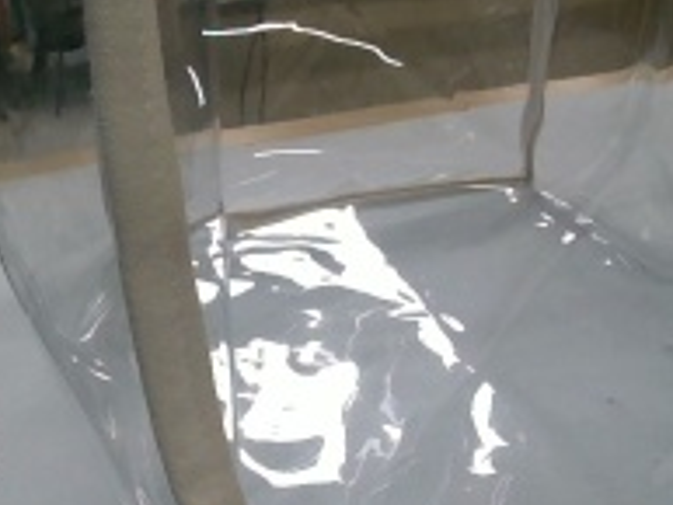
(1) depth from camera for the spot at pixel column 360, row 200
Solution: 36.0 cm.
(2) Of the spot at pixel column 371, row 433 and the bag at column 165, row 318, which sits deeper in the scene?
Solution: The spot at pixel column 371, row 433.
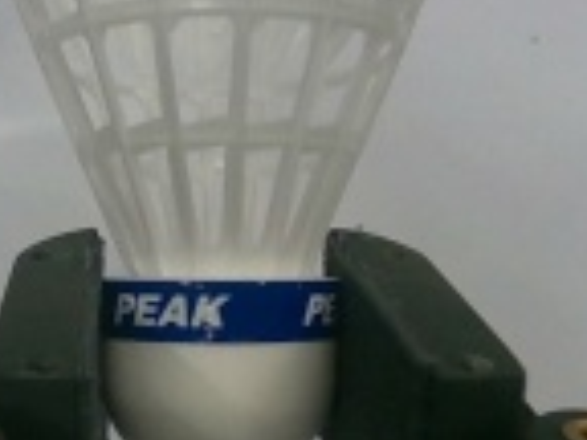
(3) depth from camera for the white shuttlecock at column 214, row 99
Solution: 9.4 cm.
(4) Of the spot at pixel column 18, row 71 and the spot at pixel column 161, row 275, which sits deeper in the scene?
Solution: The spot at pixel column 18, row 71.
